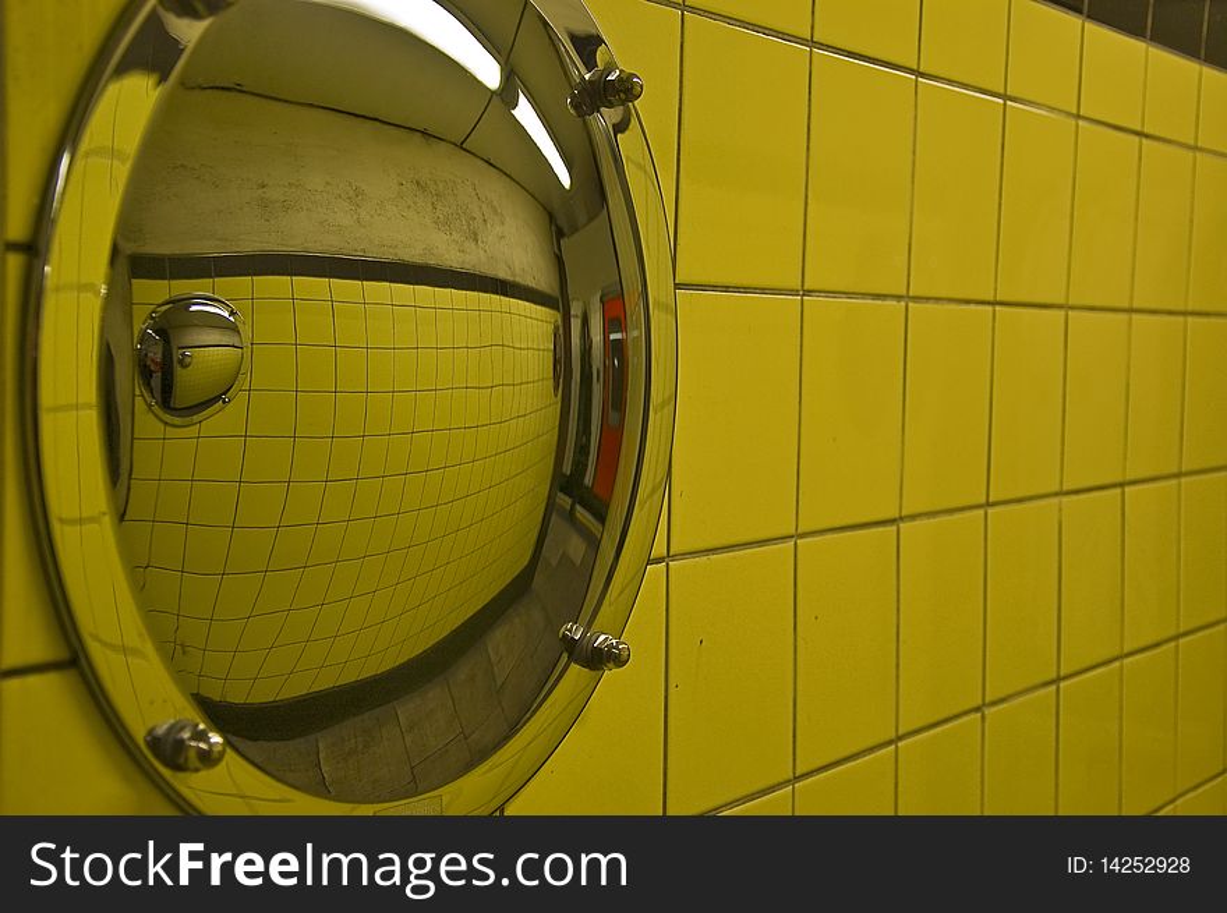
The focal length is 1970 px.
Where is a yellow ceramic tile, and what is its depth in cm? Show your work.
Location: (742, 159)
Edges: (739, 31), (742, 285)
Size in pixels = √((742 − 739)² + (285 − 31)²) = 254 px
Real size ≈ 14.2 cm
Depth = focal length × real size / size in pixels = 1970 × 14.2 / 254 = 110.1 cm
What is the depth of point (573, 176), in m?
0.94
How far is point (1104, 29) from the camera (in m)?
1.45
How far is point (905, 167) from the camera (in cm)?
123.4
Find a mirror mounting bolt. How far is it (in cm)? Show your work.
Location: (186, 745)
Edges: (145, 738), (225, 753)
Size in pixels = √((225 − 145)² + (753 − 738)²) = 81 px
Real size ≈ 3.3 cm
Depth = focal length × real size / size in pixels = 1970 × 3.3 / 81 = 80.3 cm
